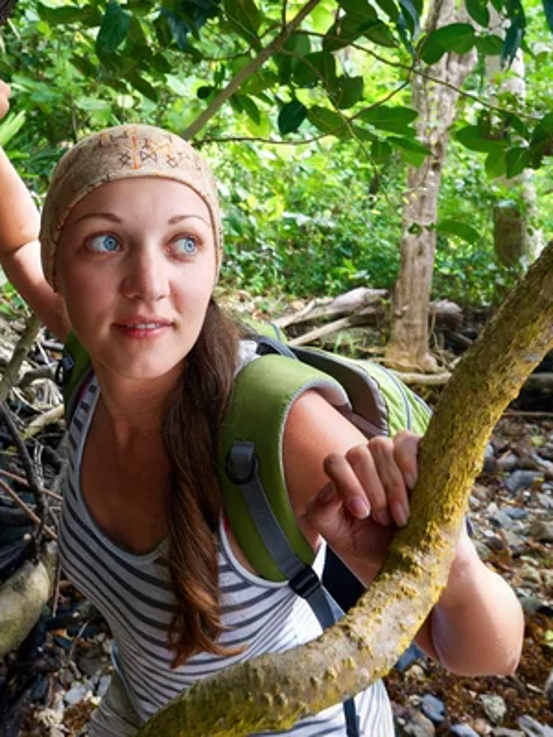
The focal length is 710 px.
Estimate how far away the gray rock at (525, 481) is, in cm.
518.0
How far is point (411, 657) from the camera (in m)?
3.143
